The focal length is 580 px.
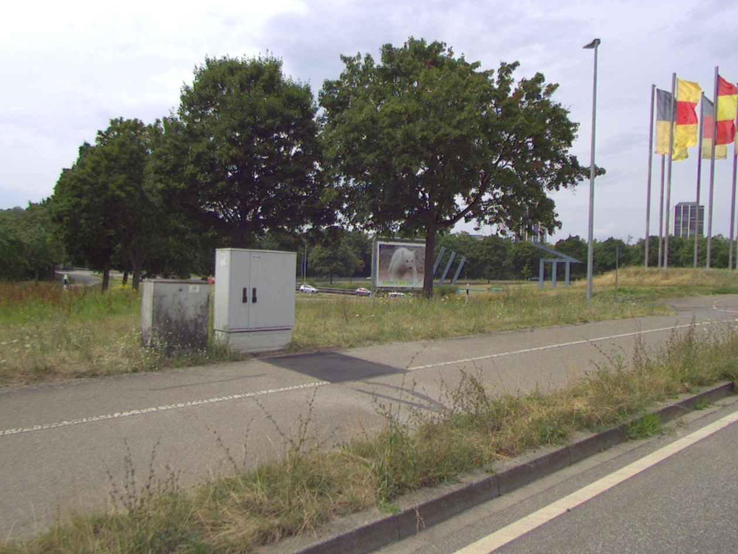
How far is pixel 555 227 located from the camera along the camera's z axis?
1207 inches

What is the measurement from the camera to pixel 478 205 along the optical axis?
105 ft

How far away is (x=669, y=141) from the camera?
2431 inches

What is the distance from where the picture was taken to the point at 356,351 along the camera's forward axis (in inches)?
327

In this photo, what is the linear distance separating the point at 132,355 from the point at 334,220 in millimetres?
26818

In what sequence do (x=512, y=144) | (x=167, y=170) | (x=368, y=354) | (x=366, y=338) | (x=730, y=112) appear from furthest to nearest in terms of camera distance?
1. (x=730, y=112)
2. (x=512, y=144)
3. (x=167, y=170)
4. (x=366, y=338)
5. (x=368, y=354)

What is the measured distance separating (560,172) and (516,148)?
5.64 metres

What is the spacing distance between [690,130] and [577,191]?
37371 mm

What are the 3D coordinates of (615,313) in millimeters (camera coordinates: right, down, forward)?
(6477, 915, 15991)

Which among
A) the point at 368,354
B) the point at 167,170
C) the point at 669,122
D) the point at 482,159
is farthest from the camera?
the point at 669,122

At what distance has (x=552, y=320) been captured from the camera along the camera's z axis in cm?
1331

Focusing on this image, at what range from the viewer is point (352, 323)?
470 inches

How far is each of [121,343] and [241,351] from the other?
5.46 feet

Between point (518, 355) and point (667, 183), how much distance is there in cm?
6521

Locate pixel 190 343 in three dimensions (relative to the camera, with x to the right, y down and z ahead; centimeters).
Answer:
(-226, 81, 722)

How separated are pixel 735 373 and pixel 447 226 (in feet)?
92.1

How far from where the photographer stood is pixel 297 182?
1205 inches

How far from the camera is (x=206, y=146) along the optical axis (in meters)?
29.7

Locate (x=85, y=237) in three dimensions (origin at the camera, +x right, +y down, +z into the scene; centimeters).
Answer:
(-2057, -273, 4063)

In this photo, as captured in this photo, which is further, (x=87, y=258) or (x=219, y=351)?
(x=87, y=258)

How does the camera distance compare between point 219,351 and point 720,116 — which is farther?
point 720,116

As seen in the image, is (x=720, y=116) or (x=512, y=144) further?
(x=720, y=116)

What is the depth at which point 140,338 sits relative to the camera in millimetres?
6930
